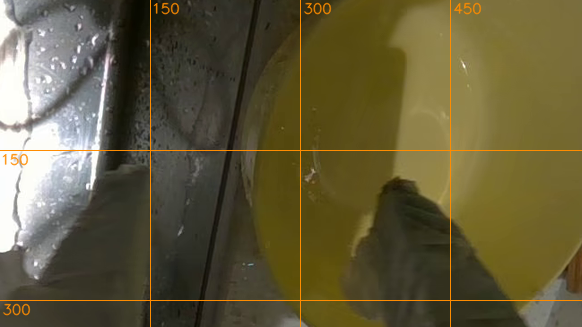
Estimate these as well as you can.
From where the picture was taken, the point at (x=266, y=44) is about 19.8 cm away.
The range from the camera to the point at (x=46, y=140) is 37.1 cm.
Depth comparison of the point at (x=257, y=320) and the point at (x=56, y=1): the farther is the point at (x=56, y=1).
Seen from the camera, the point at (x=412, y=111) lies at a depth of 21.6 cm.
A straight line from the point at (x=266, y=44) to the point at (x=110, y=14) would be 21.6 cm long.
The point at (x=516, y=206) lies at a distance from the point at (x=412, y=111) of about 5.0 cm.
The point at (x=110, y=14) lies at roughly 37.6 cm from the camera.
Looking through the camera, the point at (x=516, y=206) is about 21.8 cm away.
